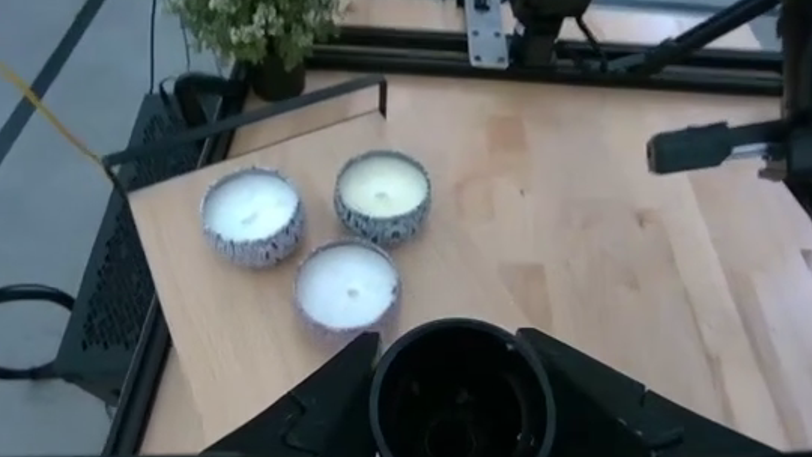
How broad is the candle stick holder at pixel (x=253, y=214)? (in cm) 5.9 cm
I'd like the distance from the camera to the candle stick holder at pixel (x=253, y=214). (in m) 0.291 m
